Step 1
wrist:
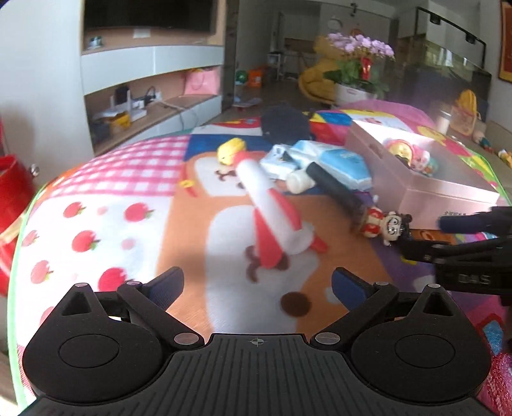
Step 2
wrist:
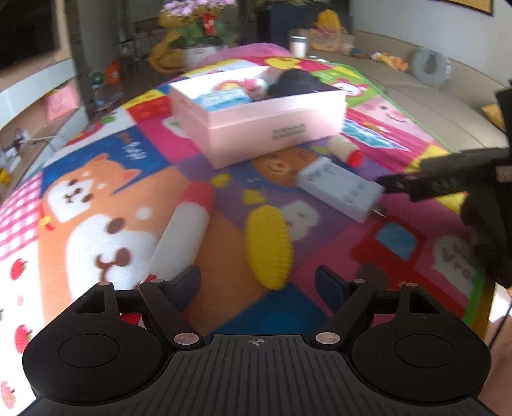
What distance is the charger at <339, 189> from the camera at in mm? 219
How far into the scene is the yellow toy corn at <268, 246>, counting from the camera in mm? 156
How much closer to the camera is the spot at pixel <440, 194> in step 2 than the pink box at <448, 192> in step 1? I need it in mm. 62
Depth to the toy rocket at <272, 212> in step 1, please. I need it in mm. 211
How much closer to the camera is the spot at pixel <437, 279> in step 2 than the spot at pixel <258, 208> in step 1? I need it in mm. 79
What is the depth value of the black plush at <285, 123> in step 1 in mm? 364
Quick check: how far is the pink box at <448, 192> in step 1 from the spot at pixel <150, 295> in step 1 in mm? 295
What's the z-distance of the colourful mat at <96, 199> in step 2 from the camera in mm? 238
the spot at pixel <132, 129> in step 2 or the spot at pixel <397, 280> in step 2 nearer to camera spot at pixel <397, 280> in step 2
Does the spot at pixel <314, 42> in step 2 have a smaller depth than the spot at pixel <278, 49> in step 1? yes
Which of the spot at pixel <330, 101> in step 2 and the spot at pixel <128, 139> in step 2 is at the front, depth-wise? spot at pixel <330, 101> in step 2
